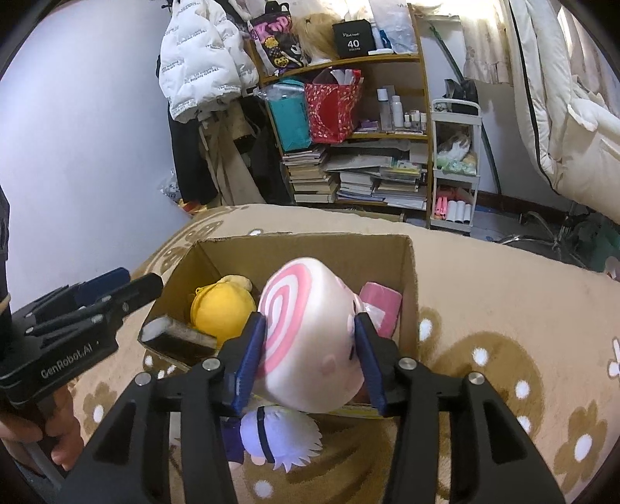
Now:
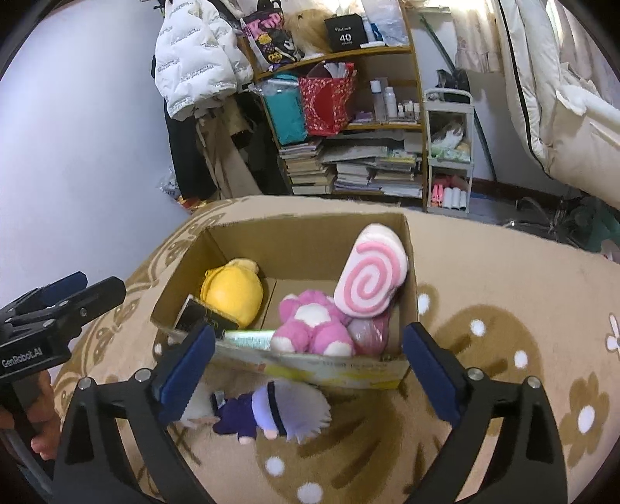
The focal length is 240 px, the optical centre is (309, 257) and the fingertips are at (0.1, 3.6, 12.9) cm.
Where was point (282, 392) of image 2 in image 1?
[272, 419]
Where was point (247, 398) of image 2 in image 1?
[236, 422]
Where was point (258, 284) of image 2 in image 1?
[251, 302]
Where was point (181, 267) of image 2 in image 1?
[172, 280]
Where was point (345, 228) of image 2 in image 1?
[344, 247]
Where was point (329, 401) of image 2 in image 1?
[321, 429]
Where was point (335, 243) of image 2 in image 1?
[334, 263]
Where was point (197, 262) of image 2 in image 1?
[189, 276]
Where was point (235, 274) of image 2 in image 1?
[226, 292]
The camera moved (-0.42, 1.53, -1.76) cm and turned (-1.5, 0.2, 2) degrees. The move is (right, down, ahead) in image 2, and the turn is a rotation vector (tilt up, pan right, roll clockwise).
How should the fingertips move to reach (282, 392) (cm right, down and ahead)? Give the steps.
Match in image 1: (272, 419)
Lens distortion: too large to triangulate
Estimated depth ~ 18.4 cm
Right of the camera ~ -2.3 cm
Down from the camera ~ 11.8 cm
Offset = (right, down, depth) - fingertips = (-2.3, 11.8, 18.4) - (0.1, 3.6, 12.9) = (-2.4, 8.2, 5.5) cm
Would the fingertips close on that exact spot? no
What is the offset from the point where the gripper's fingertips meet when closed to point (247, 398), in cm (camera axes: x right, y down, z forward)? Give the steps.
Match in image 1: (236, 422)
Lens distortion: too large to triangulate
Estimated depth ~ 19.0 cm
Right of the camera ~ -5.7 cm
Down from the camera ~ 13.1 cm
Offset = (right, down, depth) - fingertips = (-5.7, 13.1, 19.0) - (0.1, 3.6, 12.9) = (-5.8, 9.5, 6.1) cm
Would the fingertips close on that exact spot? no
